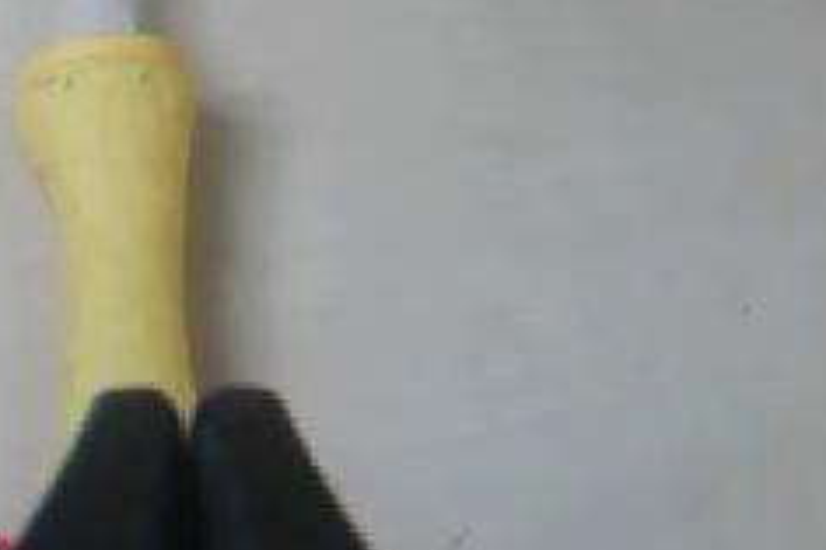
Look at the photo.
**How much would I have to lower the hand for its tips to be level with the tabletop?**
225 mm.

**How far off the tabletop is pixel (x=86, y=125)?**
34 mm.

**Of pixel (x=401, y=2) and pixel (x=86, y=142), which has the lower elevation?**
Pixel (x=401, y=2).

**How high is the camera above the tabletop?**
343 mm.

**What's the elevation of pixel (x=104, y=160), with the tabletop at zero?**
33 mm.

